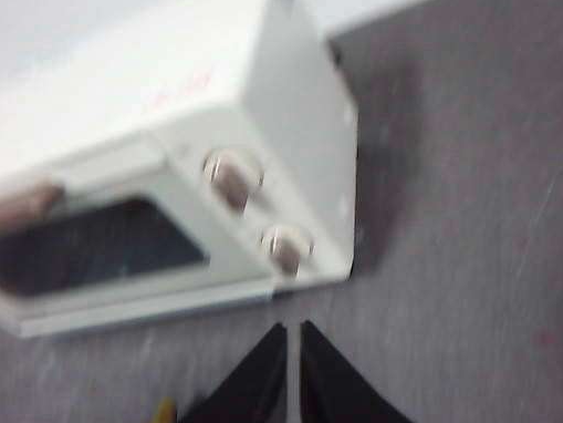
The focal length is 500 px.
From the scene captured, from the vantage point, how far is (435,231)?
0.392 m

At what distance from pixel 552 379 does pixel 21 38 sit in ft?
2.648

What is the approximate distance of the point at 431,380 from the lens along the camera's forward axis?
0.317 m

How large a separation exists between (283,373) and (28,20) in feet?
2.610

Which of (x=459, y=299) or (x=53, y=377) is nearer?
(x=459, y=299)

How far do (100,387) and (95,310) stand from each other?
6.8 cm

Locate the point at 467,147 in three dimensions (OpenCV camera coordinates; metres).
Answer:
(0.162, -0.056, 0.435)

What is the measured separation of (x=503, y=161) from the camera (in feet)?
1.332

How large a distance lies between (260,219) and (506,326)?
0.172 m

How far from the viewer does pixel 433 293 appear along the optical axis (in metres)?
0.357

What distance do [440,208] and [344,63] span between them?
29.0 centimetres

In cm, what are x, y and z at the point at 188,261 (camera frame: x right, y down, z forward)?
(-7.1, 3.9, 38.3)

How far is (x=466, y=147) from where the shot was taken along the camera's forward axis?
435 mm

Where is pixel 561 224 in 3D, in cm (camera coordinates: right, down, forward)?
(19.5, 0.9, 34.6)

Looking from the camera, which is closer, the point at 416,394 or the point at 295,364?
the point at 416,394

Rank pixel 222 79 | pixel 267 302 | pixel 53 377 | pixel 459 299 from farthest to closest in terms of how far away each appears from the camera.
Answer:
pixel 53 377
pixel 267 302
pixel 459 299
pixel 222 79

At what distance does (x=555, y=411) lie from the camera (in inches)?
10.78

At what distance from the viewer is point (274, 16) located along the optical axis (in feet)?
1.097

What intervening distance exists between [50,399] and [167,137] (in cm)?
32.3

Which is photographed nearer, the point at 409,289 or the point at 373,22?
the point at 409,289

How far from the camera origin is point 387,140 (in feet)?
1.607

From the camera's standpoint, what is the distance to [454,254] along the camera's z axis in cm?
37.1

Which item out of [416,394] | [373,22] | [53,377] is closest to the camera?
[416,394]
